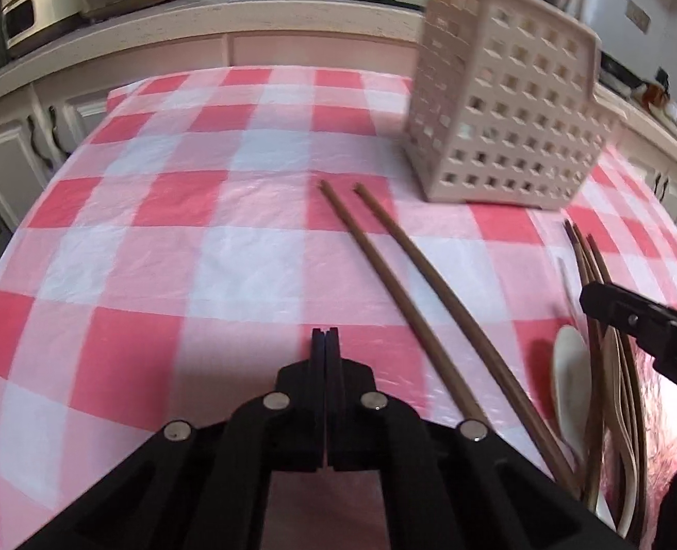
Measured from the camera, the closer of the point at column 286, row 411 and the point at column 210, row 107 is the point at column 286, row 411.
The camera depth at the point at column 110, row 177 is 7.7 inches.
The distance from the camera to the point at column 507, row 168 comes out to 7.2 inches.
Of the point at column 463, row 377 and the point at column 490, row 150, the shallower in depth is the point at column 463, row 377.
